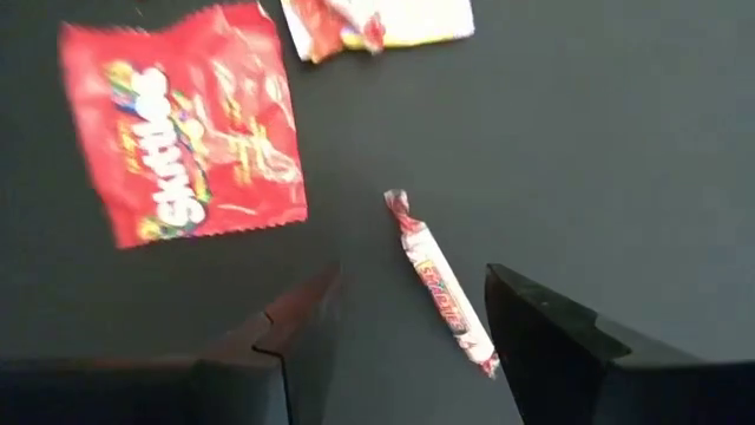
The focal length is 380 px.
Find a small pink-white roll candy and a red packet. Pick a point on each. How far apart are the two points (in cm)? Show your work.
Small pink-white roll candy: at (442, 280), depth ≈ 15.1 cm
Red packet: at (183, 118), depth ≈ 14.3 cm
Gap in the image plane ≈ 11.6 cm
Depth gap = 15.1 - 14.3 = 0.8 cm
Distance = √(gap in the image plane² + depth gap²) = √(11.6² + 0.8²) = 11.6 cm
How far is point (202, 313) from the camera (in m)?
0.152
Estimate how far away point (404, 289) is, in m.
0.163
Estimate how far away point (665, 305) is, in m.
0.182
